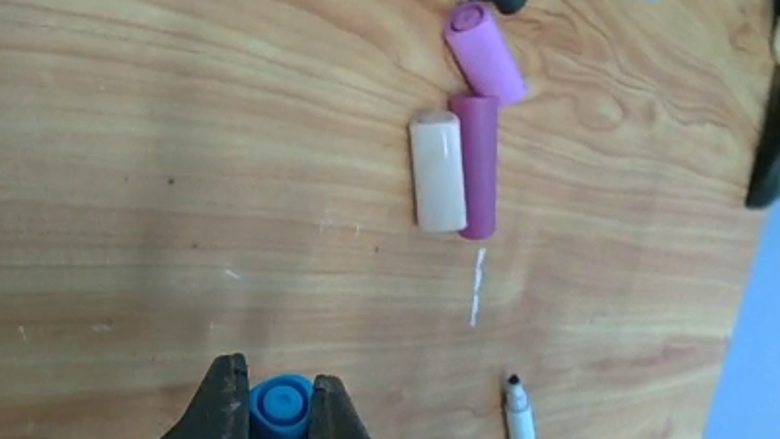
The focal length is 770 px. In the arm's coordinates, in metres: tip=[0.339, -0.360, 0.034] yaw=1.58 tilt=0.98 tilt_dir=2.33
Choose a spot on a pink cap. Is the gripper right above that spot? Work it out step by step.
Pink cap: at (474, 38)
Spot straight below the gripper: (206, 359)
Gap right in the picture ≈ 0.078 m
Gap up in the picture ≈ 0.070 m
Picture right, in the arm's axes = (cos(yaw), sin(yaw)) = (cos(1.58), sin(1.58)) = (-0.009, 1.000)
Picture up, in the arm's axes = (-sin(yaw), cos(yaw)) = (-1.000, -0.009)
Move = gap right * picture right + gap up * picture up = 0.078 * (-0.009, 1.000) + 0.070 * (-1.000, -0.009) = (-0.071, 0.077) m
Target = tip + move = (0.339, -0.360) + (-0.071, 0.077) = (0.268, -0.283) m
Distance to move = sqrt((-0.071)^2 + 0.077^2) = 0.105 m
Lined up (within 0.02 m)? 0.105 >= 0.02, so no
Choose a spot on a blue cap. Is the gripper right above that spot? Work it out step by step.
Blue cap: at (279, 399)
Spot straight below the gripper: (206, 359)
Gap right in the picture ≈ -0.014 m, after correcting for the viewing angle (in raw pixels, the point is right of the landing spot)
Gap up in the picture ≈ 0.006 m, after correcting for the viewing angle (in raw pixels, the point is below the landing spot)
Picture right, in the arm's axes = (cos(yaw), sin(yaw)) = (cos(1.58), sin(1.58)) = (-0.009, 1.000)
Picture up, in the arm's axes = (-sin(yaw), cos(yaw)) = (-1.000, -0.009)
Move = gap right * picture right + gap up * picture up = -0.014 * (-0.009, 1.000) + 0.006 * (-1.000, -0.009) = (-0.006, -0.014) m
Target = tip + move = (0.339, -0.360) + (-0.006, -0.014) = (0.333, -0.374) m
Distance to move = sqrt((-0.006)^2 + (-0.014)^2) = 0.015 m
Lined up (within 0.02 m)? 0.015 < 0.02, so yes
